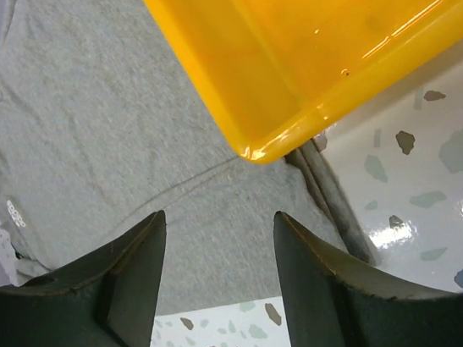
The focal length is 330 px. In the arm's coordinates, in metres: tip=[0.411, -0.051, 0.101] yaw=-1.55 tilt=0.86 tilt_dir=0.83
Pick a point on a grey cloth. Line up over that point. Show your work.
Grey cloth: at (91, 134)
Spot straight below the gripper: (308, 173)
Gap right in the image: about -0.256 m
Gap up in the image: about -0.006 m, after correcting for the viewing angle (in raw pixels, the point is above the landing spot)
Image right, in the arm's axes = (cos(yaw), sin(yaw)) = (cos(-1.55), sin(-1.55)) = (0.021, -1.000)
Image up, in the arm's axes = (-sin(yaw), cos(yaw)) = (1.000, 0.021)
Move = gap right * image right + gap up * image up = -0.256 * (0.021, -1.000) + (-0.006) * (1.000, 0.021) = (-0.011, 0.256) m
New position = tip + move = (0.411, -0.051) + (-0.011, 0.256) = (0.400, 0.205) m
Length of the move = sqrt((-0.011)^2 + 0.256^2) = 0.256 m
Lined up before the move (within 0.02 m)? 0.256 >= 0.02, so no
